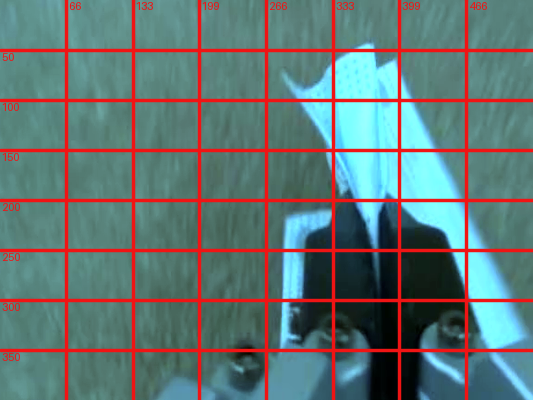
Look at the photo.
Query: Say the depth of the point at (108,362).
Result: I'd say 155 millimeters.
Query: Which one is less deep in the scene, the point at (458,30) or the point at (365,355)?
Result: The point at (365,355) is closest.
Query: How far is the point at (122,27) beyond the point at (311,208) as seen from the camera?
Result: Something like 31 millimeters.
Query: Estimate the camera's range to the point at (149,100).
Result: Roughly 179 millimeters from the viewpoint.
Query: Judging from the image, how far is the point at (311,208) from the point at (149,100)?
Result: Estimated: 70 millimeters.
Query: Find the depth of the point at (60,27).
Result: The depth is 194 millimeters.
